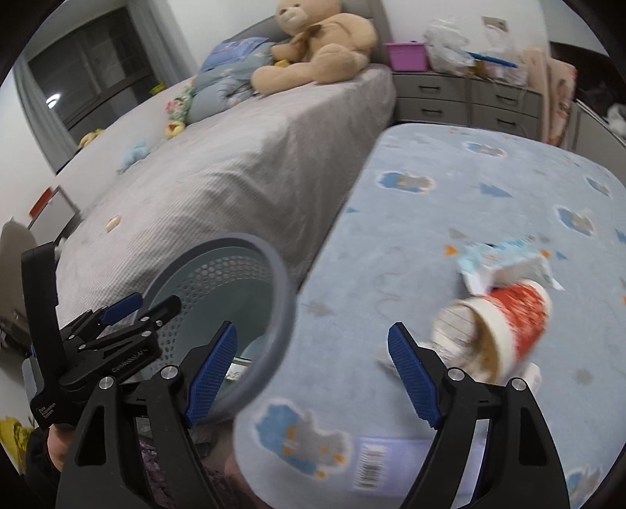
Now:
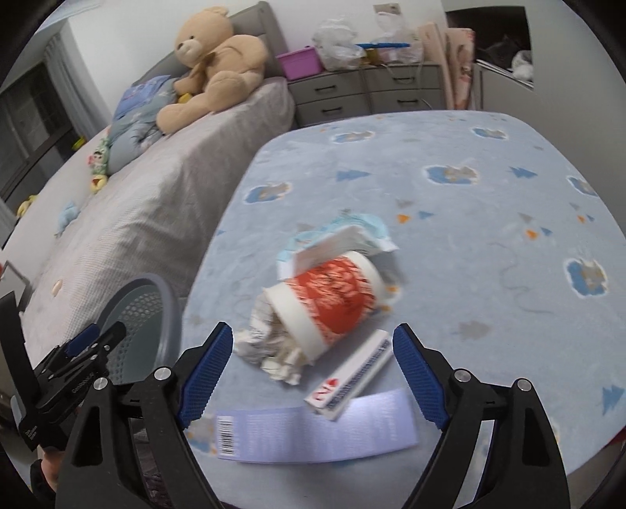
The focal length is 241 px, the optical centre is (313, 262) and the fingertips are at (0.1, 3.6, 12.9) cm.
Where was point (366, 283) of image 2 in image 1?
[545, 317]
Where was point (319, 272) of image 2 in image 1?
[517, 297]
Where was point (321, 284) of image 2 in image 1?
[522, 312]
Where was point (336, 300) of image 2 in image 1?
[531, 332]
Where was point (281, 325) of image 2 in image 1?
[474, 348]
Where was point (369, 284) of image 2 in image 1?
[546, 319]
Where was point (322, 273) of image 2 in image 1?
[520, 299]
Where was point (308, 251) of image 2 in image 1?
[501, 270]
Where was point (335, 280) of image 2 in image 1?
[531, 311]
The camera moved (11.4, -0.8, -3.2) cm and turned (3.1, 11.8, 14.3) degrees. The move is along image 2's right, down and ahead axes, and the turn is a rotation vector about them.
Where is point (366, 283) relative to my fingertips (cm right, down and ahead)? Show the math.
Same point in image 1: (545, 317)
Lens distortion: too large to triangulate
Depth ≈ 17.6 cm
Right of the camera = (x - centre x) × depth / focal length = (366 - 313) × 17.6 / 241 = 3.9 cm
Down from the camera = (y - centre y) × depth / focal length = (283 - 262) × 17.6 / 241 = 1.5 cm
Offset = (right, down, depth) - fingertips = (3.9, 1.5, 17.6) - (0.1, 3.6, 12.9) = (3.8, -2.1, 4.7) cm
Is that point where the fingertips would close? no
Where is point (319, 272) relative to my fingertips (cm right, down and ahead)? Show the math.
Same point in image 1: (517, 297)
Lens distortion: too large to triangulate
Depth ≈ 18.3 cm
Right of the camera = (x - centre x) × depth / focal length = (319 - 313) × 18.3 / 241 = 0.5 cm
Down from the camera = (y - centre y) × depth / focal length = (272 - 262) × 18.3 / 241 = 0.8 cm
Offset = (right, down, depth) - fingertips = (0.5, 0.8, 18.3) - (0.1, 3.6, 12.9) = (0.4, -2.8, 5.4) cm
Is that point where the fingertips would close? no
